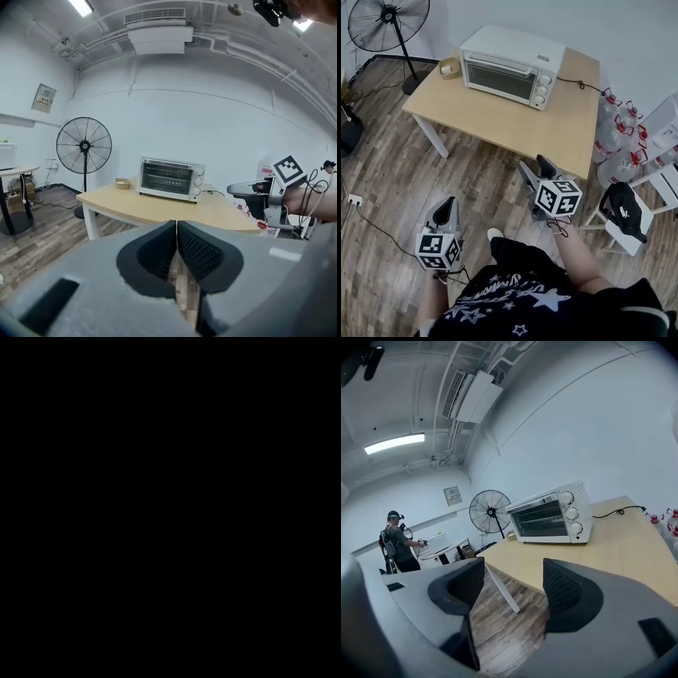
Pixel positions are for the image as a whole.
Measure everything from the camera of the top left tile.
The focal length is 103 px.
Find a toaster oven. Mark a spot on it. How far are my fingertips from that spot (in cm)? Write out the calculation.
Where the fingertips would meet: at (183, 218), depth ≈ 11.0 cm
Toaster oven: at (169, 178), depth ≈ 68.0 cm
Ahead = object depth - fingertip depth = 68.0 - 11.0 = 57.0 cm
Right of the fingertips ≈ -5.0 cm
Down from the fingertips ≈ 0.1 cm
Total distance = √(ahead² + right² + down²) = √(57.0² + (-5.0)² + 0.1²) = 57.2 cm
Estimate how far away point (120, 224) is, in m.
1.313
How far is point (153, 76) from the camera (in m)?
1.441
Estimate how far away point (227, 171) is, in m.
1.477
